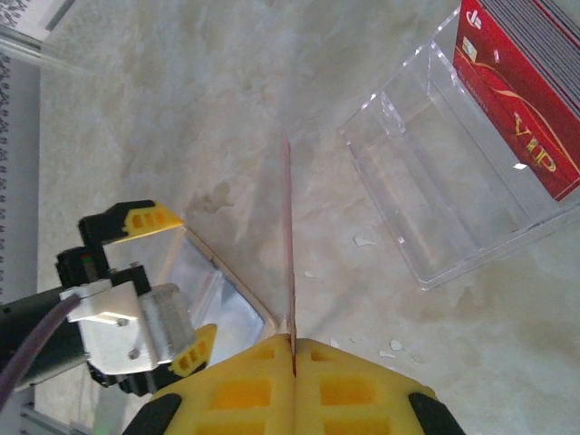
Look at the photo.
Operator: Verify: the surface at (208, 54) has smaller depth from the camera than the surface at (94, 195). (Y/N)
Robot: Y
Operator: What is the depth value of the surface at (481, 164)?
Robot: approximately 0.208m
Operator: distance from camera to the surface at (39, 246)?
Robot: approximately 0.659m
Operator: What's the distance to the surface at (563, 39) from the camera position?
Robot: approximately 0.124m
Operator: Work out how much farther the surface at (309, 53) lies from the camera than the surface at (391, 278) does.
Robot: approximately 0.054m
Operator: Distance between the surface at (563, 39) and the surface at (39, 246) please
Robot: approximately 0.786m
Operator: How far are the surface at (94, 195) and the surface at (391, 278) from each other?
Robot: approximately 0.467m
